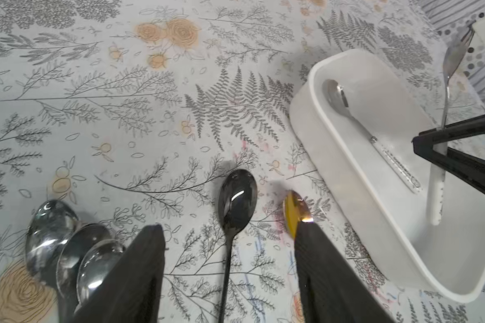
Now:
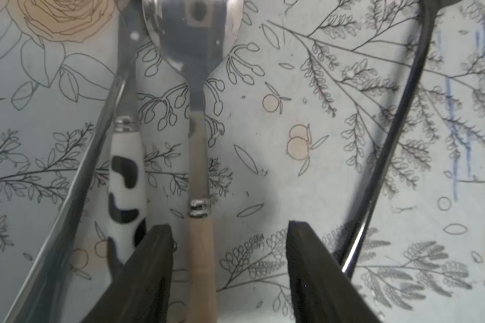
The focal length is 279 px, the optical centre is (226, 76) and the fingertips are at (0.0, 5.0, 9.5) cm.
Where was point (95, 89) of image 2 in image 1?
out of view
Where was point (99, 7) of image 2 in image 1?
[48, 296]
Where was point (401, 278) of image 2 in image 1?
out of view
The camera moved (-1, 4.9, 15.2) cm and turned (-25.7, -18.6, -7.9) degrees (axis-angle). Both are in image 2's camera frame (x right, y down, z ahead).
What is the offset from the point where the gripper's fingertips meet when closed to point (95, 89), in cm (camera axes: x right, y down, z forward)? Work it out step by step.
Match in image 1: out of view, so can't triangulate
Depth by eye ≈ 10.4 cm
Right of the camera = (x − centre x) × depth / focal length = (95 − 226) × 10.4 / 279 = -4.9 cm
Down from the camera = (y − centre y) × depth / focal length = (89 − 76) × 10.4 / 279 = 0.5 cm
Offset = (right, down, depth) − fingertips = (-4.9, 0.5, 10.4) − (0.0, 5.0, 9.5) = (-4.9, -4.5, 0.9) cm
Is that point where the fingertips would close? no
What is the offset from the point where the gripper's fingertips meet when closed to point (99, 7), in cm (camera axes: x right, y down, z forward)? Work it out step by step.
Match in image 1: (48, 296)
Lens distortion: small, but non-square pixels can throw off triangulation
Depth by eye ≈ 10.7 cm
Right of the camera = (x − centre x) × depth / focal length = (99 − 226) × 10.7 / 279 = -4.9 cm
Down from the camera = (y − centre y) × depth / focal length = (7 − 76) × 10.7 / 279 = -2.6 cm
Offset = (right, down, depth) − fingertips = (-4.9, -2.6, 10.7) − (0.0, 5.0, 9.5) = (-4.9, -7.6, 1.2) cm
Is that point where the fingertips would close? no
